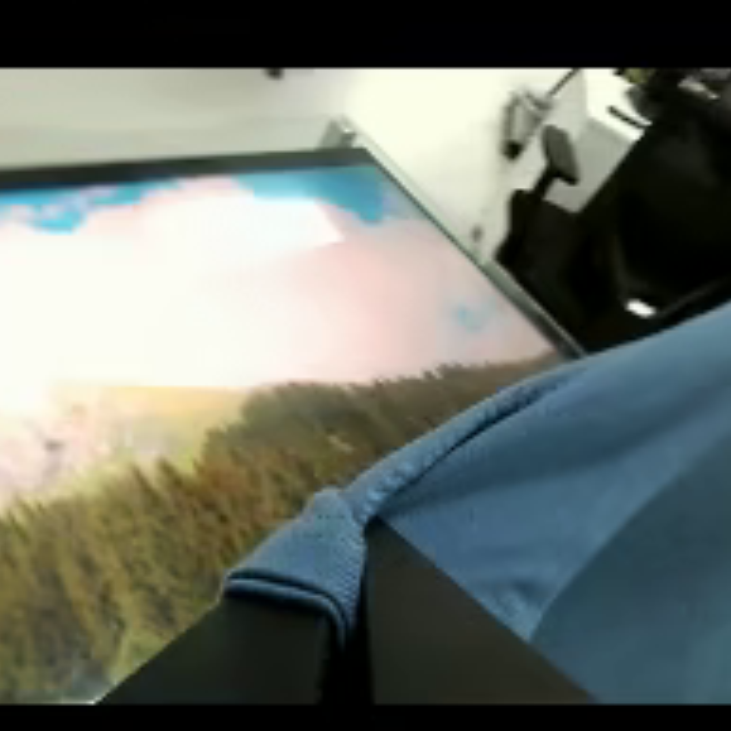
Along the viewing direction, how far away is pixel x=100, y=373?
Along the camera's viewing axis, pixel x=100, y=373 is 899 mm out.
I'd like the distance from the camera to pixel x=81, y=354.
The estimated depth of pixel x=81, y=354 from the camera is 906 mm.
What's the distance between pixel x=81, y=354 and pixel x=100, y=373?
distance from pixel x=81, y=354 to pixel x=100, y=373 is roughly 29 mm
Which is closer: pixel x=134, y=418, pixel x=187, y=263?
Measured from the camera, the closer of pixel x=134, y=418 and pixel x=187, y=263 is pixel x=134, y=418.
depth from camera for pixel x=89, y=229
In this image, the depth of pixel x=89, y=229 is roughly 1050 mm.
